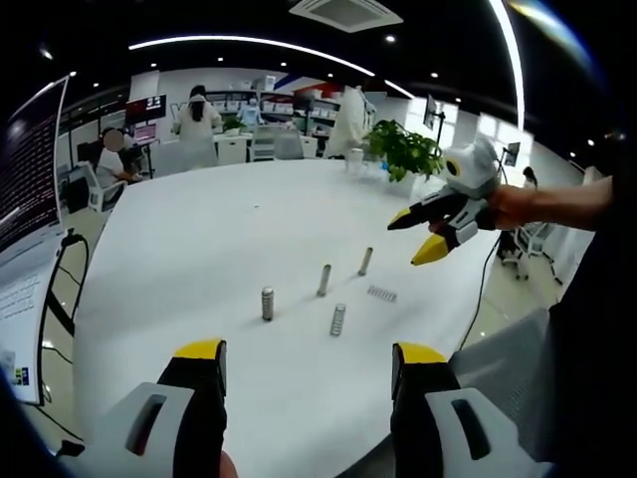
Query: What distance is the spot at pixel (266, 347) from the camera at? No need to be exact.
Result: 25cm
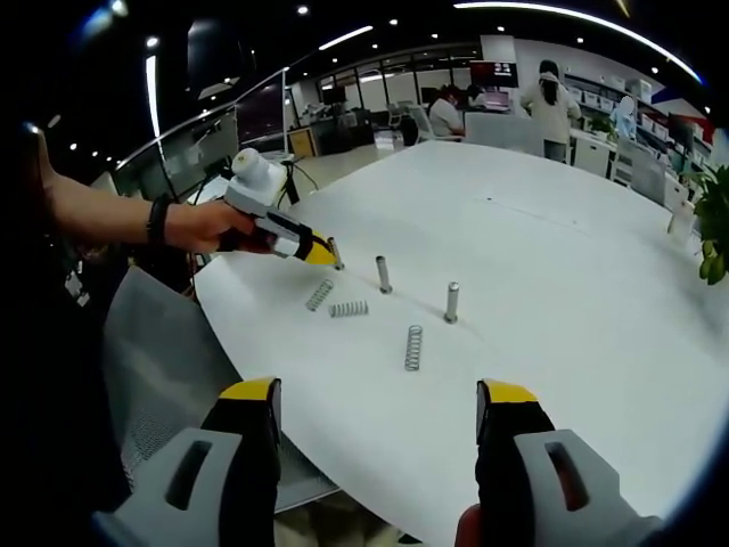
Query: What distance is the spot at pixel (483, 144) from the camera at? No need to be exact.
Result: 104cm
